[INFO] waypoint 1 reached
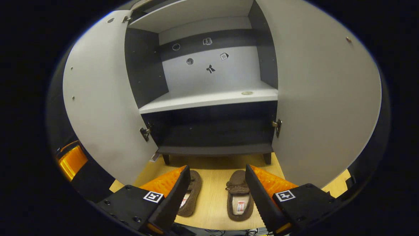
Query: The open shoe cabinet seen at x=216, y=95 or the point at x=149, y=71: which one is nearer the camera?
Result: Closer: the open shoe cabinet seen at x=216, y=95
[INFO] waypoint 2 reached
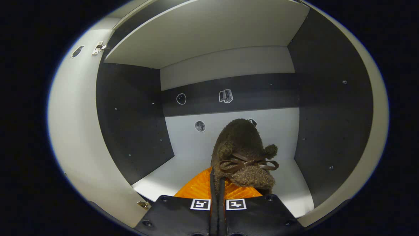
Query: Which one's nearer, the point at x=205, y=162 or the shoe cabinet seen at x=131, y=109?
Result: It's the shoe cabinet seen at x=131, y=109.
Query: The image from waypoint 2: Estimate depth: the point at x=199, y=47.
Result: 28.5 cm from the camera.
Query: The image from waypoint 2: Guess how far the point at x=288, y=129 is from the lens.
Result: I'd say 29.1 cm.
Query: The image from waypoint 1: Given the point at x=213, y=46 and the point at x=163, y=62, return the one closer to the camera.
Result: It looks like the point at x=213, y=46 is nearer.
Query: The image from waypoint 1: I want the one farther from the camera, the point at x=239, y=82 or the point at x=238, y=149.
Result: The point at x=239, y=82.
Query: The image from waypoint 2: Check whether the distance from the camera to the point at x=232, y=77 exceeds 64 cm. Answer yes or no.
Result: No
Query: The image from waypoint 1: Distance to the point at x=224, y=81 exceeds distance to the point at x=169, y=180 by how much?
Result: Approximately 42.8 cm.
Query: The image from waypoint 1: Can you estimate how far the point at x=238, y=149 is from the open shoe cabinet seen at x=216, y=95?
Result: I'd say 21.3 cm.
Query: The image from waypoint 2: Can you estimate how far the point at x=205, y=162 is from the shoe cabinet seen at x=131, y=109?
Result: ~33.1 cm
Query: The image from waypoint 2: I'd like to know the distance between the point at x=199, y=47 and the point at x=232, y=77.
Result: My estimate is 15.1 cm.
